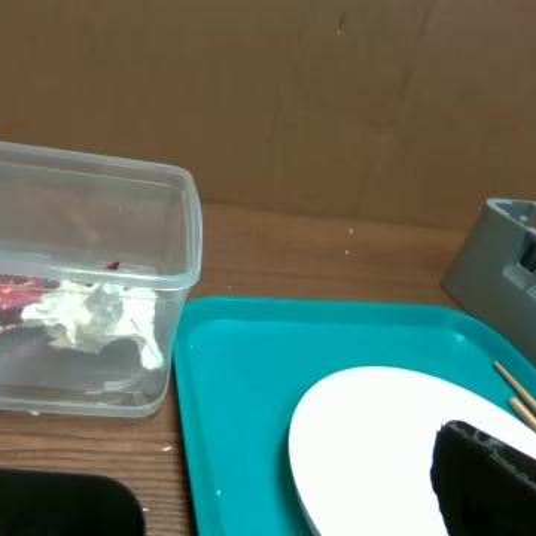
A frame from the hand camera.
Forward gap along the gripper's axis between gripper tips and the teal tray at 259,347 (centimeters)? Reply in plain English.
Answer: The forward offset of the teal tray at 259,347 from the gripper's fingertips along the tool axis is 25 centimeters.
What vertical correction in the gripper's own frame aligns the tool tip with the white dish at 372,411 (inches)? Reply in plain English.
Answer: The TCP, moving up or down in the tool frame to center on the white dish at 372,411, needs to go 6 inches down.
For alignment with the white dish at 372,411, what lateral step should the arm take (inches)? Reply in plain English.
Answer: I need to move sideways to line up with the white dish at 372,411, and the move is 5 inches to the right.
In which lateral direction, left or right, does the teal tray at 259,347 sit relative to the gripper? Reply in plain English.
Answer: Aligning the TCP with the teal tray at 259,347 requires a shift to the right.
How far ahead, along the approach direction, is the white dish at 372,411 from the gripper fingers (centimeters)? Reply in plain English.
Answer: The remaining forward travel before the fingers are even with the white dish at 372,411 is 18 centimeters.
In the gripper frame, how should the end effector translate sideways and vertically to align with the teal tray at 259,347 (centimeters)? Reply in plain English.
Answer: The in-plane displacement from the gripper axis to the teal tray at 259,347 amounts to 4 centimeters to the right and 15 centimeters down.
